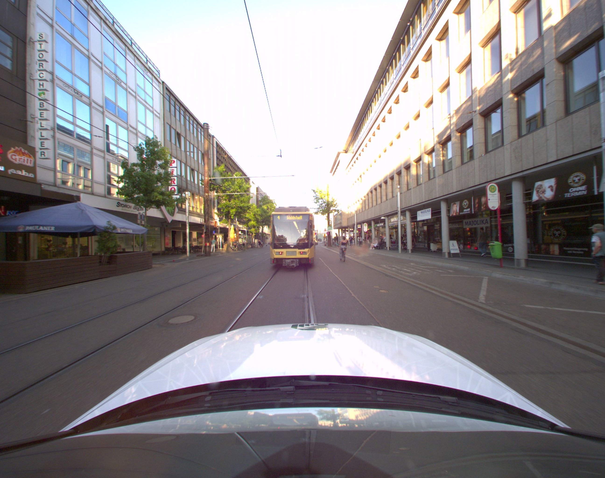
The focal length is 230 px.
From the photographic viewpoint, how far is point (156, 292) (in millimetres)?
7226

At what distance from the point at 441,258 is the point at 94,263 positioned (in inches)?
706

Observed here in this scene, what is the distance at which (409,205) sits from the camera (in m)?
19.0

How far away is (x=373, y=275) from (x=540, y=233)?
13.6m

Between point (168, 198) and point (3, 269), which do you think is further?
point (168, 198)

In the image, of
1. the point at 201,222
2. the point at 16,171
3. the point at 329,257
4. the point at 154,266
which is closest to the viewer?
the point at 16,171

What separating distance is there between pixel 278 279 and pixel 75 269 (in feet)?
25.6

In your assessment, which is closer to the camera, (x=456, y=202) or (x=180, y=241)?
(x=456, y=202)

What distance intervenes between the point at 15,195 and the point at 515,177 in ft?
70.1

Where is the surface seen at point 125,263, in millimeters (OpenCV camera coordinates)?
(-8963, 1249, 11210)

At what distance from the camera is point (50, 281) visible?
7.73 m

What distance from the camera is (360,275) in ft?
31.0

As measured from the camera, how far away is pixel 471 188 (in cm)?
1208

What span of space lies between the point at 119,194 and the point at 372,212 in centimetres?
2501

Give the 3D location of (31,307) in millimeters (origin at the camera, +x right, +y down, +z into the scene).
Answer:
(-6842, 1721, 5636)

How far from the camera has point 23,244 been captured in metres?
11.3

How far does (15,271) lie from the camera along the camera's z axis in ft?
23.7

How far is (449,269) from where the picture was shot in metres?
10.4

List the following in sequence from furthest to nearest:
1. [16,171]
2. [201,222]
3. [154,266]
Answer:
1. [201,222]
2. [154,266]
3. [16,171]

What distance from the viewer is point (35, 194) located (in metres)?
9.64

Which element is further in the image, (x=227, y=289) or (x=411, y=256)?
(x=411, y=256)

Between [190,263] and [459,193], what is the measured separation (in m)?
17.7

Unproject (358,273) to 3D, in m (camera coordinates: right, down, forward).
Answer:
(2.31, 1.59, 10.13)
